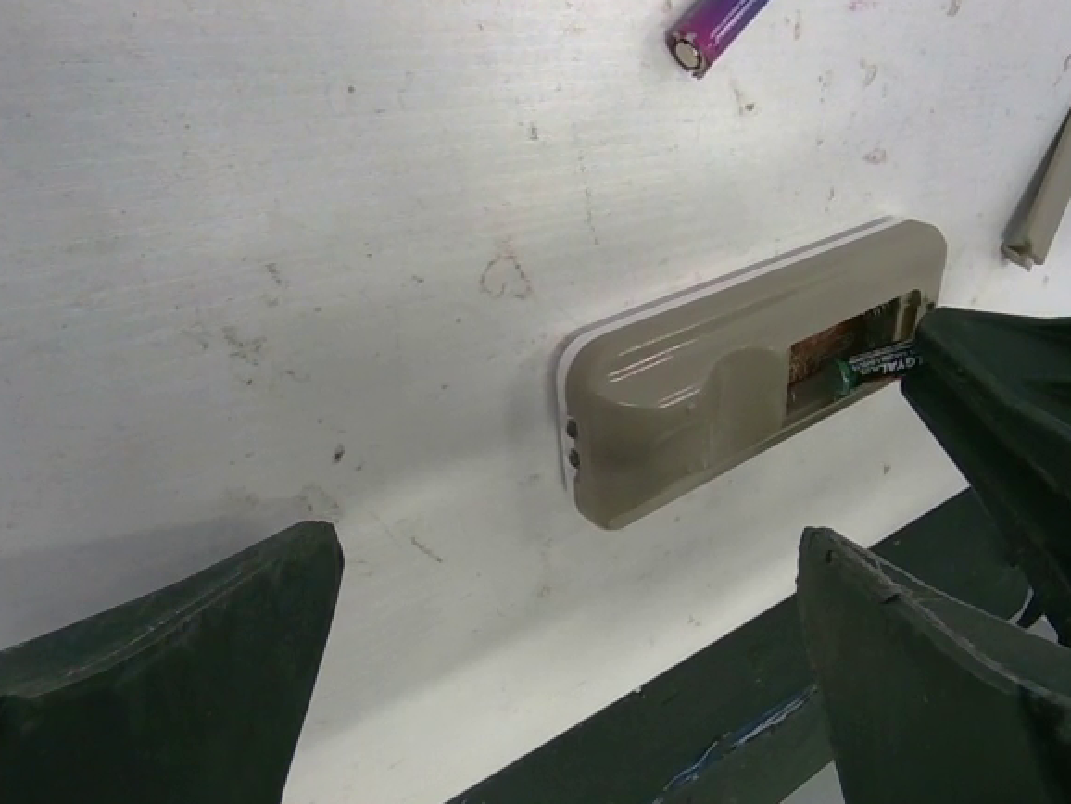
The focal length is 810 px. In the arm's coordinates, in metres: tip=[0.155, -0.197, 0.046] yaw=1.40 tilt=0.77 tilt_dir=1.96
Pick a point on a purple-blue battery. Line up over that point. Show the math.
Purple-blue battery: at (710, 36)
Going straight down, the gripper lands at: (458, 457)
Gap right in the picture ≈ 0.059 m
Gap up in the picture ≈ 0.082 m
Picture right, in the arm's axes = (cos(yaw), sin(yaw)) = (cos(1.40), sin(1.40)) = (0.170, 0.985)
Picture up, in the arm's axes = (-sin(yaw), cos(yaw)) = (-0.985, 0.170)
Move = gap right * picture right + gap up * picture up = 0.059 * (0.170, 0.985) + 0.082 * (-0.985, 0.170) = (-0.071, 0.072) m
Target = tip + move = (0.155, -0.197) + (-0.071, 0.072) = (0.084, -0.125) m
Length of the move = sqrt((-0.071)^2 + 0.072^2) = 0.101 m
Already lined up (within 0.02 m)? 0.101 >= 0.02, so no
